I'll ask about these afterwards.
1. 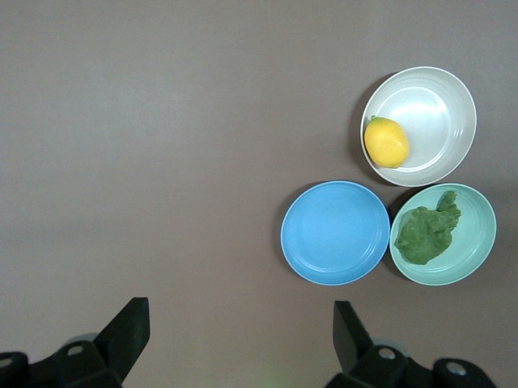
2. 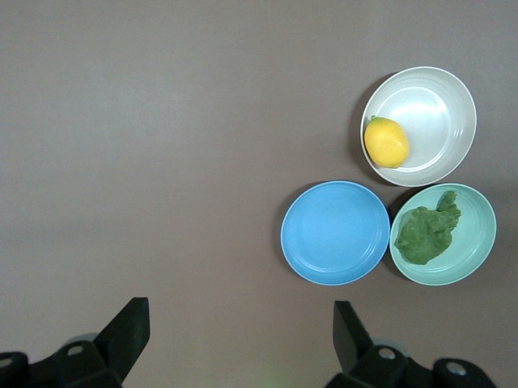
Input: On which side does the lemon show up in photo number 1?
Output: right
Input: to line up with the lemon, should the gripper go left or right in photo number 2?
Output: right
